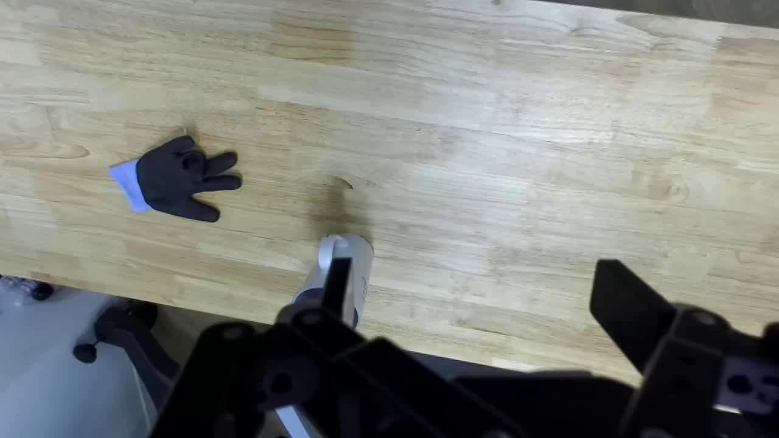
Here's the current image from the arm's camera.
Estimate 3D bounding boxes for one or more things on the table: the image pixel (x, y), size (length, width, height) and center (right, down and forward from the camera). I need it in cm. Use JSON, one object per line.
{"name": "black glove", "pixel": [165, 179], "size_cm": [18.0, 11.5, 2.1], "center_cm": [-28.0, -4.5, 60.8]}

